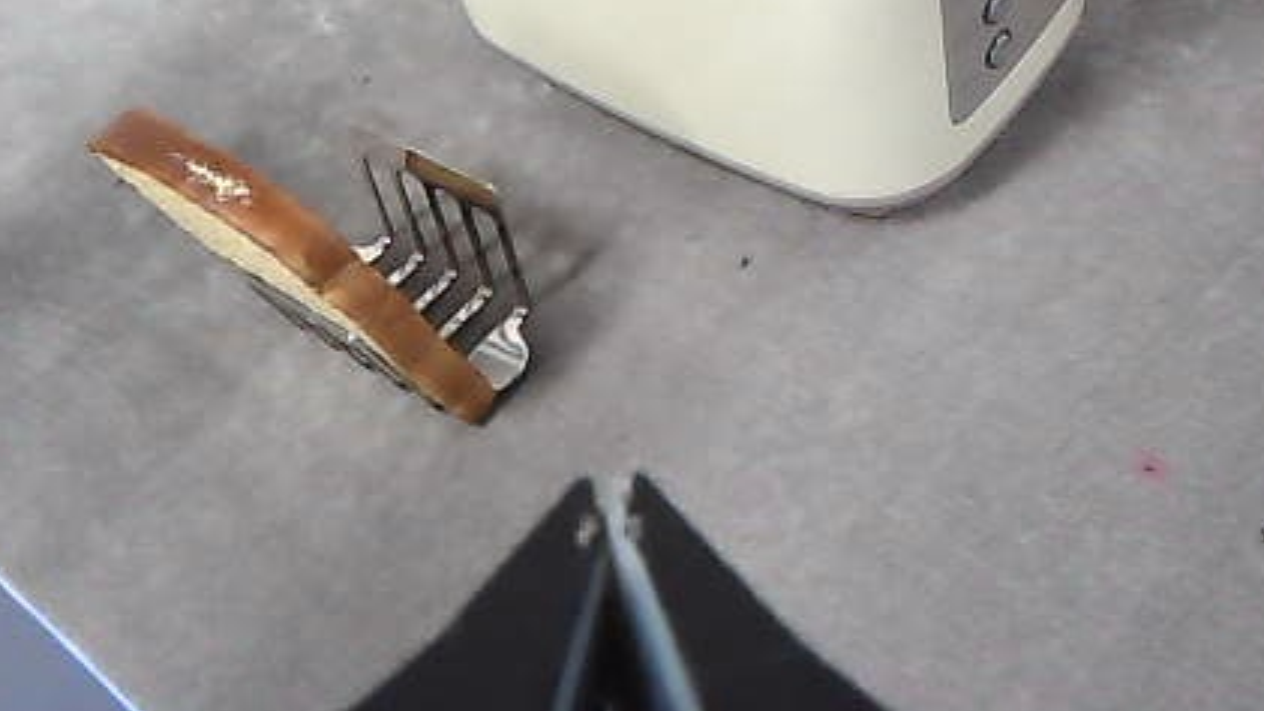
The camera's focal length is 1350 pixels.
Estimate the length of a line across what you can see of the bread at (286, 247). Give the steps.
Real span ≈ 15.8 cm
Opposite edges: (111, 124), (494, 393)
Span in pixels = √((494 − 111)² + (393 − 124)²) = 468 px
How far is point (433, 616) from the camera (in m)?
0.45
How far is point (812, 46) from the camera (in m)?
0.42
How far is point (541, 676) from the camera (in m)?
0.09
